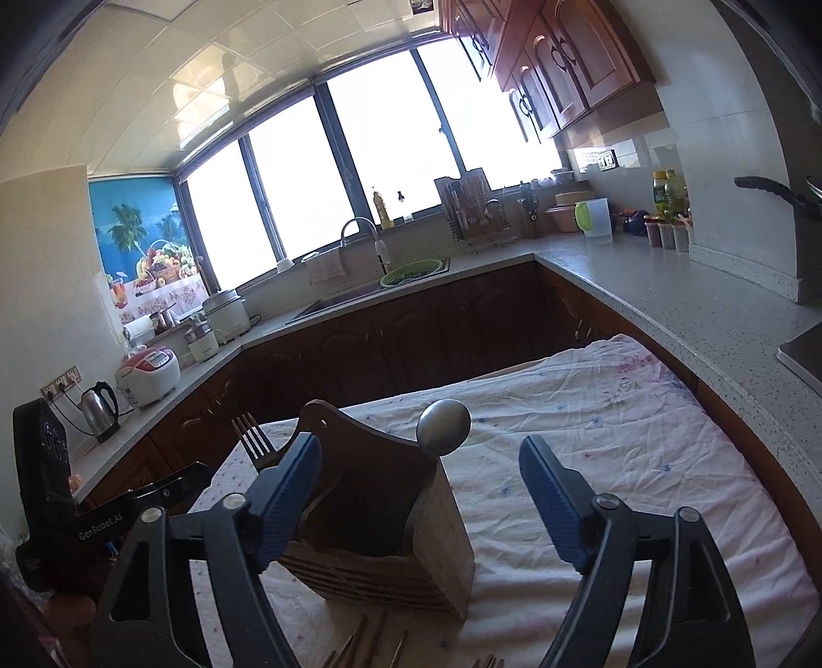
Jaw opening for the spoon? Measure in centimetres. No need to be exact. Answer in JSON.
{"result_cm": 3}
